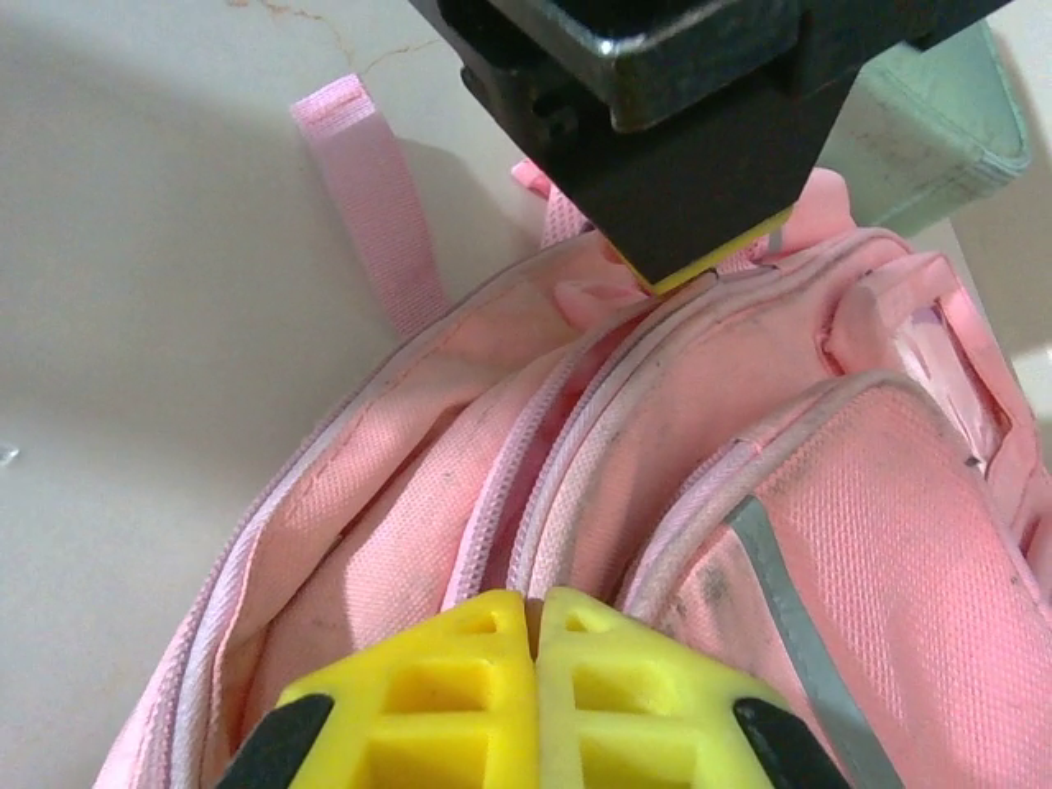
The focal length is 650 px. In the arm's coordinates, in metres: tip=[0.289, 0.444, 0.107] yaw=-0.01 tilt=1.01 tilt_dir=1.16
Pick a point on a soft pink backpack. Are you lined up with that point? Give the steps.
Soft pink backpack: at (779, 459)
Going straight down, the gripper lands at: (345, 647)
Gap right in the image ≈ 0.053 m
Gap up in the image ≈ 0.033 m
Image right, in the arm's axes = (cos(yaw), sin(yaw)) = (cos(-0.01), sin(-0.01)) = (1.000, -0.010)
Image up, in the arm's axes = (-sin(yaw), cos(yaw)) = (0.010, 1.000)
Move = gap right * image right + gap up * image up = 0.053 * (1.000, -0.010) + 0.033 * (0.010, 1.000) = (0.053, 0.032) m
Target = tip + move = (0.289, 0.444) + (0.053, 0.032) = (0.342, 0.476) m
Length of the move = sqrt(0.053^2 + 0.032^2) = 0.062 m
Lined up (within 0.02 m)? 0.062 >= 0.02, so no
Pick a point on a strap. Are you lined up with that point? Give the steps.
Strap: at (352, 143)
Going straight down, the gripper lands at: (345, 647)
Gap right in the image ≈ -0.018 m
Gap up in the image ≈ 0.157 m
Image right, in the arm's axes = (cos(yaw), sin(yaw)) = (cos(-0.01), sin(-0.01)) = (1.000, -0.010)
Image up, in the arm's axes = (-sin(yaw), cos(yaw)) = (0.010, 1.000)
Move = gap right * image right + gap up * image up = -0.018 * (1.000, -0.010) + 0.157 * (0.010, 1.000) = (-0.016, 0.157) m
Target = tip + move = (0.289, 0.444) + (-0.016, 0.157) = (0.273, 0.601) m
Length of the move = sqrt((-0.016)^2 + 0.157^2) = 0.158 m
Lined up (within 0.02 m)? 0.158 >= 0.02, so no
